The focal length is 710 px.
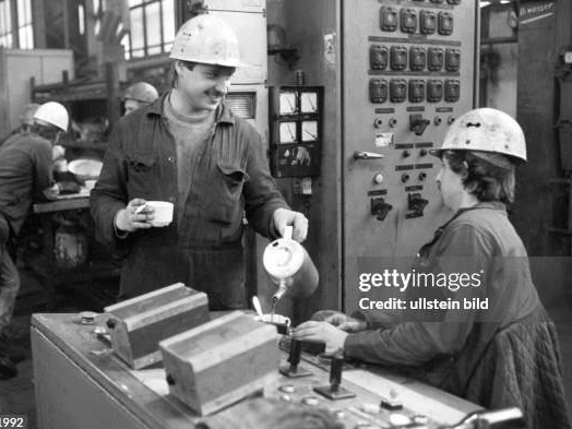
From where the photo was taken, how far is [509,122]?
193 centimetres

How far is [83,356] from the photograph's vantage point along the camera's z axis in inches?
71.6

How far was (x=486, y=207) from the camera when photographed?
1891mm

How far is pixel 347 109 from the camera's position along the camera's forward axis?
12.0 feet

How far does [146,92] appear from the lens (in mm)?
5641

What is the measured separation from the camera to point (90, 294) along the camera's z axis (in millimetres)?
5402

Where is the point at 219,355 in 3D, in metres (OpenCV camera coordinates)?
(-0.13, 0.27, 1.37)

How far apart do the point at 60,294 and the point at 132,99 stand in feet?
5.37

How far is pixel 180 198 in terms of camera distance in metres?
2.40

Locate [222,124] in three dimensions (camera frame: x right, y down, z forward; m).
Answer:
(-0.22, -0.31, 2.48)

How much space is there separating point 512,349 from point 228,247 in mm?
1070

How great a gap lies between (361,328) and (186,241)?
718 millimetres

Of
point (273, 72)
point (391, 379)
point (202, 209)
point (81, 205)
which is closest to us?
point (391, 379)

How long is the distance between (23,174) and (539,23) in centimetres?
397

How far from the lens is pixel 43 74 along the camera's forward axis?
977cm

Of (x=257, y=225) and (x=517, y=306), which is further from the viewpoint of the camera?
(x=257, y=225)

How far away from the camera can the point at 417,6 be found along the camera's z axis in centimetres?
390

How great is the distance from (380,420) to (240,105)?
2263mm

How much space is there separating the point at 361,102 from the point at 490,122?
1802mm

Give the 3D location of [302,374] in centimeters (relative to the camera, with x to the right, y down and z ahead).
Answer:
(4, 38, 166)

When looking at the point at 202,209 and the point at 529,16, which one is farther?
the point at 529,16

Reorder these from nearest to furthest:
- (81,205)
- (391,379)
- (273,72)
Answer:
(391,379)
(273,72)
(81,205)
